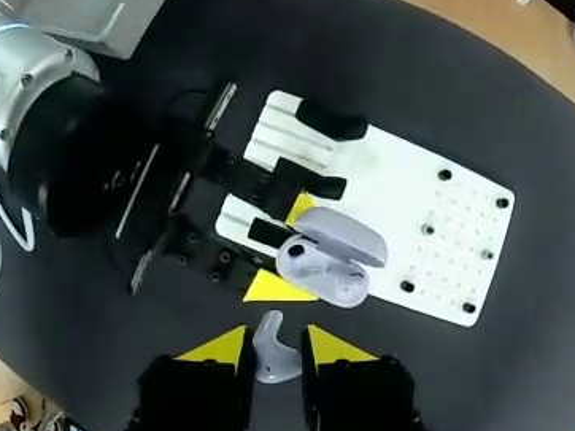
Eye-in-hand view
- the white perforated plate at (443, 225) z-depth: 322 mm
